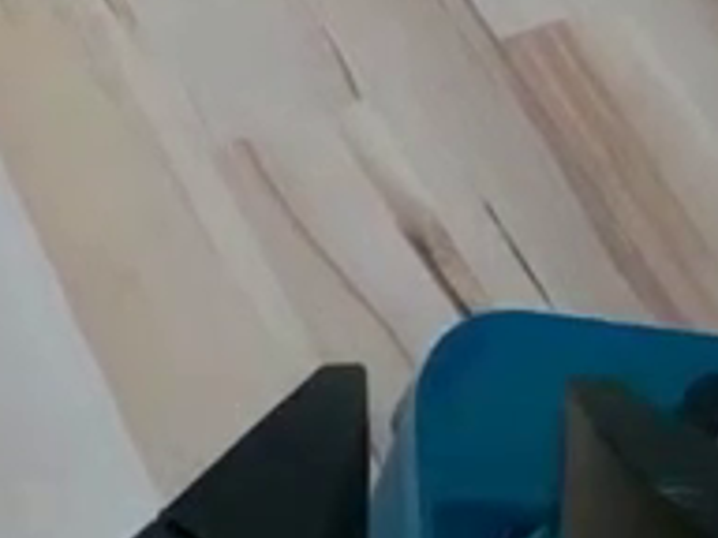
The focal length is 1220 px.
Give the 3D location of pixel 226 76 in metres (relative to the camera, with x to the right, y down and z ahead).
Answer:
(-0.032, -0.047, 0.292)

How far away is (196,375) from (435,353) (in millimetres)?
76

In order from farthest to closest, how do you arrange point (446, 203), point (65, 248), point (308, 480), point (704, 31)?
point (704, 31)
point (446, 203)
point (65, 248)
point (308, 480)

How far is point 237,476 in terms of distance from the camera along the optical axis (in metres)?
0.082

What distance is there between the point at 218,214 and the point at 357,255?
0.033 meters

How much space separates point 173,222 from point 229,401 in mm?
44

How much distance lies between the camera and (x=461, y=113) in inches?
12.08

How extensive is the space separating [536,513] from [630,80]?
15.3 centimetres

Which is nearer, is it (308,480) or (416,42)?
(308,480)

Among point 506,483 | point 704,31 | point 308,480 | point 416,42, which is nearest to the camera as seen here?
point 308,480

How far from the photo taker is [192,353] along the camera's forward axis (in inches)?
10.12

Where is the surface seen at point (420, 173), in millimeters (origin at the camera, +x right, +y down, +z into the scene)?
(15, -23, 294)

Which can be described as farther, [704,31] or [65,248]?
[704,31]

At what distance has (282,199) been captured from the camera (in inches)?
11.04

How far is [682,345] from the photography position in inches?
8.16

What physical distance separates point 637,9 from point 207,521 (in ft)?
0.965

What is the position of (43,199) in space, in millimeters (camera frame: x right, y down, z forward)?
(-69, -15, 264)

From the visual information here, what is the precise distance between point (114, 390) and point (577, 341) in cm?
9.8

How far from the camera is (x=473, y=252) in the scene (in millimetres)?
287

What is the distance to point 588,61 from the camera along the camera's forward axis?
0.327 m

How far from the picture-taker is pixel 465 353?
199 mm

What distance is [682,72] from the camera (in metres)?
0.334

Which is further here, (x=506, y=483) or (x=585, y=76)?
(x=585, y=76)
